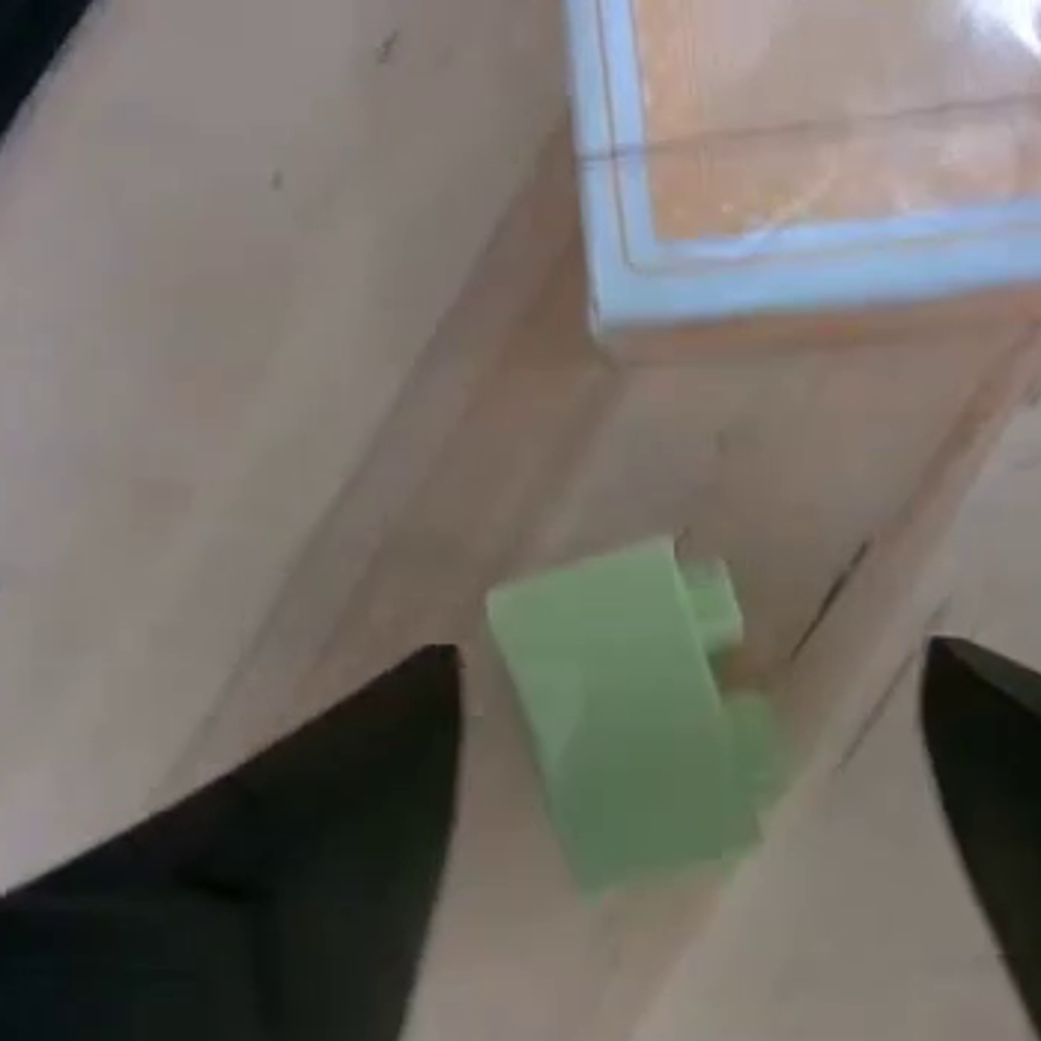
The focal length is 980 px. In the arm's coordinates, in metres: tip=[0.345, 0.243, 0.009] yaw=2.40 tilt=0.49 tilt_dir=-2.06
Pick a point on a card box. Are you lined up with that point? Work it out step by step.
Card box: pixel (866, 150)
Where the gripper would land: (714, 696)
Gap right in the image ~ 0.018 m
Gap up in the image ~ 0.061 m
Image right, in the arm's axes = (cos(yaw), sin(yaw)) = (cos(2.40), sin(2.40)) = (-0.737, 0.675)
Image up, in the arm's axes = (-sin(yaw), cos(yaw)) = (-0.675, -0.737)
Move = gap right * image right + gap up * image up = 0.018 * (-0.737, 0.675) + 0.061 * (-0.675, -0.737) = (-0.054, -0.033) m
Target = tip + move = (0.345, 0.243) + (-0.054, -0.033) = (0.291, 0.210) m
Length of the move = sqrt((-0.054)**2 + (-0.033)**2) = 0.063 m
Lined up (within 0.02 m)? 0.063 >= 0.02, so no
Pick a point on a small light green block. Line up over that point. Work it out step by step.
Small light green block: pixel (633, 717)
Where the gripper would land: (714, 696)
Gap right in the image ~ -0.007 m
Gap up in the image ~ -0.001 m
Image right, in the arm's axes = (cos(yaw), sin(yaw)) = (cos(2.40), sin(2.40)) = (-0.737, 0.675)
Image up, in the arm's axes = (-sin(yaw), cos(yaw)) = (-0.675, -0.737)
Move = gap right * image right + gap up * image up = -0.007 * (-0.737, 0.675) + (-0.001) * (-0.675, -0.737) = (0.006, -0.004) m
Target = tip + move = (0.345, 0.243) + (0.006, -0.004) = (0.351, 0.239) m
Length of the move = sqrt(0.006**2 + (-0.004)**2) = 0.007 m
Lined up before moving (within 0.02 m)? 0.007 < 0.02, so yes
